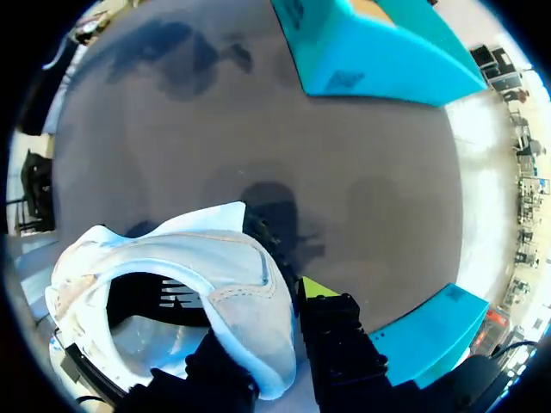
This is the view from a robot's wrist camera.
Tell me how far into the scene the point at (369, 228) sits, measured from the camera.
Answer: 23.3cm.
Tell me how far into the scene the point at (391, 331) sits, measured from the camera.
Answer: 24.5cm.
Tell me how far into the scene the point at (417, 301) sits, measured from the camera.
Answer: 26.9cm.
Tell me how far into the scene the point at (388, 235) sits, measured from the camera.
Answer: 23.9cm.
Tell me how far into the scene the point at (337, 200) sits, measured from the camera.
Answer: 22.2cm.
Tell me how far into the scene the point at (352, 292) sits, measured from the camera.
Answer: 24.1cm.
